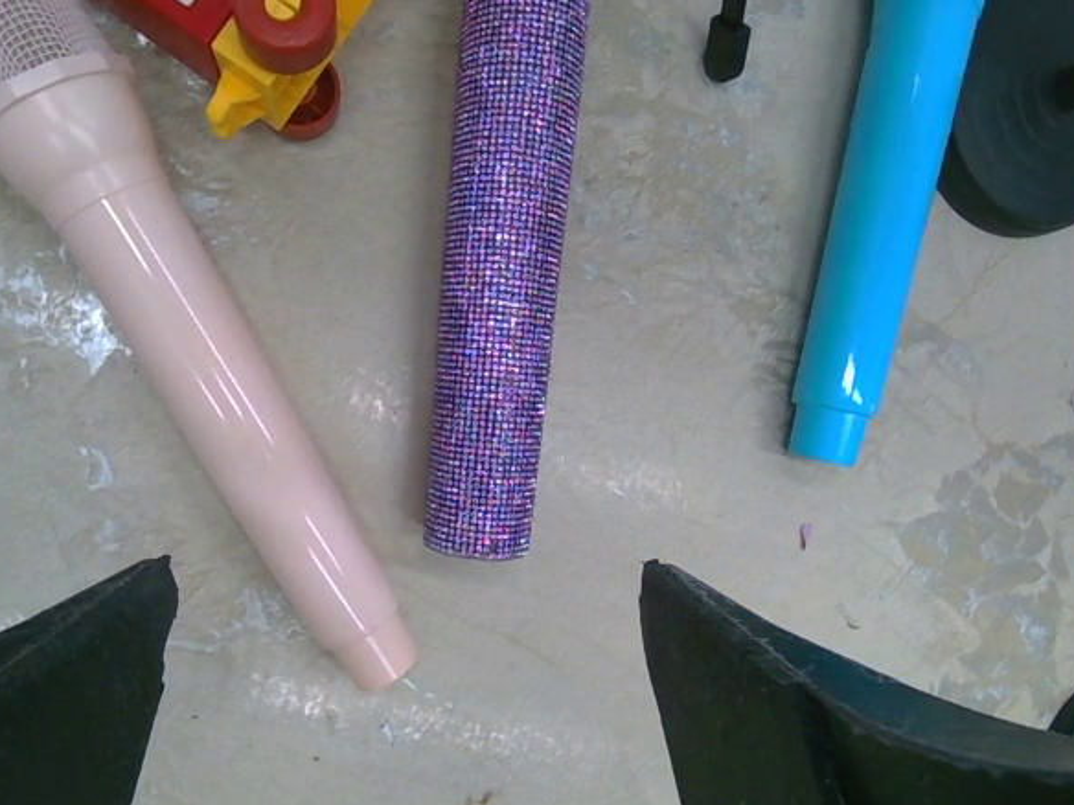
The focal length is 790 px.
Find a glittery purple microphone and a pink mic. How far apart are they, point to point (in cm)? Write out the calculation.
Glittery purple microphone: at (499, 206), depth ≈ 24.4 cm
Pink mic: at (56, 120), depth ≈ 20.5 cm
Gap in the image plane ≈ 11.9 cm
Depth gap = 24.4 - 20.5 = 3.9 cm
Total distance = √(gap in the image plane² + depth gap²) = √(11.9² + 3.9²) = 12.5 cm
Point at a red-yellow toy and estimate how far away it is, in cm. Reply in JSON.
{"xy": [256, 45], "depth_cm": 20.4}
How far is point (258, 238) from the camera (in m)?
0.264
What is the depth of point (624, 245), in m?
0.297
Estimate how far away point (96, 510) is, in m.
0.259
